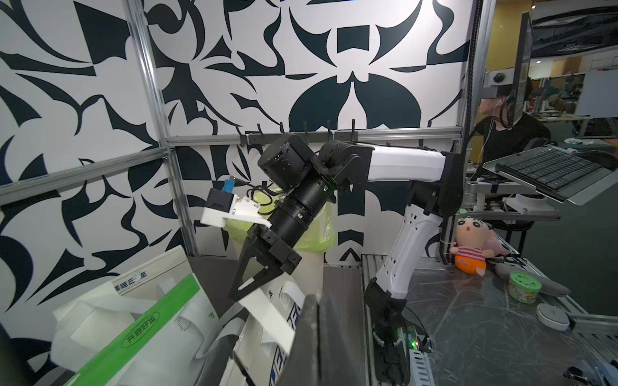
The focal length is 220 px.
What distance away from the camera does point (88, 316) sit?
1.123 ft

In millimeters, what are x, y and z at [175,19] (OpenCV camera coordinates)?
(-443, -492, 680)

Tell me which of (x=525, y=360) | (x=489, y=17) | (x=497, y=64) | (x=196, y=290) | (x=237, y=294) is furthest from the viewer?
(x=497, y=64)

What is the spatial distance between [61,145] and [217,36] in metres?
0.491

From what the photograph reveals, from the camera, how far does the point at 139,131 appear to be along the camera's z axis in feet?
2.354

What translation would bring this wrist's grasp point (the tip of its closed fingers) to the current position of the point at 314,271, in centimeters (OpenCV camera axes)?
(-0.2, 15.7, 46.2)

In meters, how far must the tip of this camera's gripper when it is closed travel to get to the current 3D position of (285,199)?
0.241

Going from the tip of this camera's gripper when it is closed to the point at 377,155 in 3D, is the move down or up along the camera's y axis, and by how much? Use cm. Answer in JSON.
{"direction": "up", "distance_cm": 10.0}

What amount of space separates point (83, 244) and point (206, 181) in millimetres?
372

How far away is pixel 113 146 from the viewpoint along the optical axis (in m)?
0.641

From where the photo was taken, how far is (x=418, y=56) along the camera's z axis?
2.031 feet

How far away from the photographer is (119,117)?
0.653 m

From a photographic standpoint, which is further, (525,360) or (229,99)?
(229,99)

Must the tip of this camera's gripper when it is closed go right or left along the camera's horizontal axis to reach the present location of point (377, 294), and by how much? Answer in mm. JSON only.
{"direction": "right", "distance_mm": 142}

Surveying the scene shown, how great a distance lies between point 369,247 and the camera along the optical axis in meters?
0.849

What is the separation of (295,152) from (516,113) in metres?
0.517

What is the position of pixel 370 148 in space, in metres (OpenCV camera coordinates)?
(0.095, -0.060, 0.367)

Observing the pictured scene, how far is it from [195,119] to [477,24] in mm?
896

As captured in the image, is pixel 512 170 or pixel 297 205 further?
pixel 512 170

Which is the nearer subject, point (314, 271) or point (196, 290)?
point (196, 290)

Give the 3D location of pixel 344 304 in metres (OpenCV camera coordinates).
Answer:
(0.089, 0.335, 0.648)

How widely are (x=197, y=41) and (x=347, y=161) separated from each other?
2.260 feet

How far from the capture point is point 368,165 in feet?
1.195

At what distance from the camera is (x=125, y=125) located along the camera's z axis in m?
0.670

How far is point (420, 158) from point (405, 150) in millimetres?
33

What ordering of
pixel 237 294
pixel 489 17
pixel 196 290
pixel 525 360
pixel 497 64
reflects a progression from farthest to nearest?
pixel 497 64, pixel 489 17, pixel 525 360, pixel 196 290, pixel 237 294

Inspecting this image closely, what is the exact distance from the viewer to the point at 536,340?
517mm
